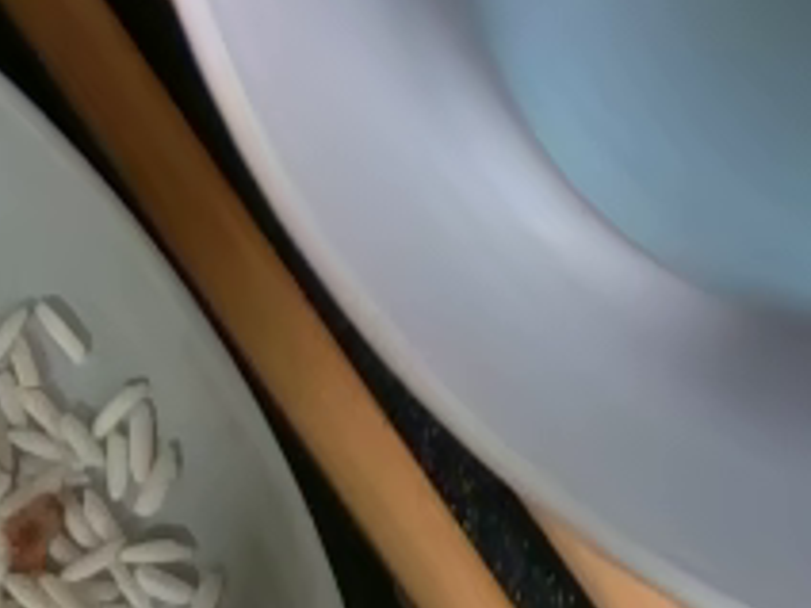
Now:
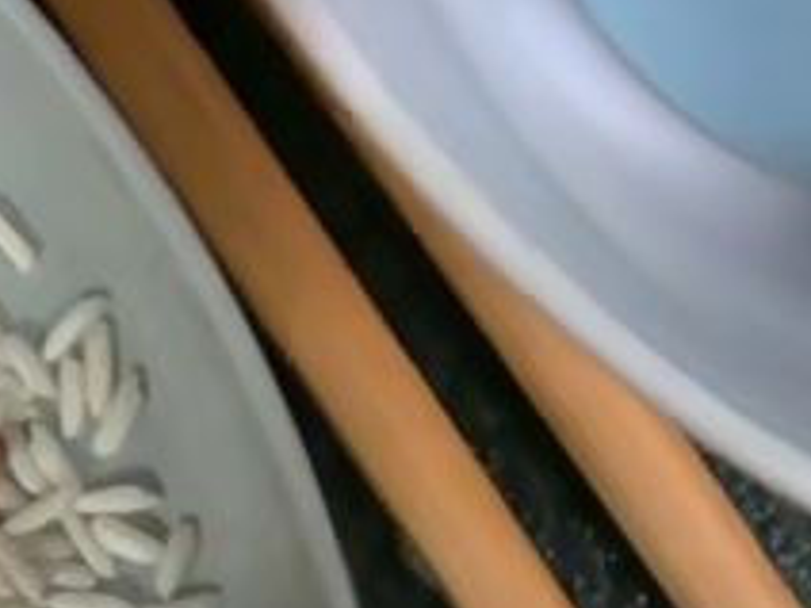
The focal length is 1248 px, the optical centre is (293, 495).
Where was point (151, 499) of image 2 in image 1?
[184, 551]
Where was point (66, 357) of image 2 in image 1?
[113, 433]
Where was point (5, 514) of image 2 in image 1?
[62, 564]
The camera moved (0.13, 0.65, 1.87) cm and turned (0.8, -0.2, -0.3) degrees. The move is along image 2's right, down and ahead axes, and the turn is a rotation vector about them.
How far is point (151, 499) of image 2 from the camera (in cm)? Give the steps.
Same point in image 1: (184, 551)
Lens distortion: small
Without the rotation = (184, 551) rotated by (-0.8, 0.2, 0.3) degrees = (188, 568)
Shift in y = 568 − 499 = 69 px
Pixels from centre = 568 − 495 = 73 px
Depth = (focal length × move down − pixels from centre × move ahead) / shift = (1248 × 0.65 − 73 × 1.87) / 69 = (811.2 − 136.51) / 69 = 674.69 / 69 = 9.8 cm
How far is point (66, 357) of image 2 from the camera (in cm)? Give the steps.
Same point in image 1: (113, 433)
Lens distortion: small
Without the rotation = (113, 433) rotated by (-0.8, 0.2, 0.3) degrees = (118, 450)
Shift in y = 450 − 357 = 93 px
Pixels from centre = 450 − 495 = -45 px
Depth = (focal length × move down − pixels from centre × move ahead) / shift = (1248 × 0.65 − (-45) × 1.87) / 93 = (811.2 − (-84.15)) / 93 = 895.35 / 93 = 9.6 cm
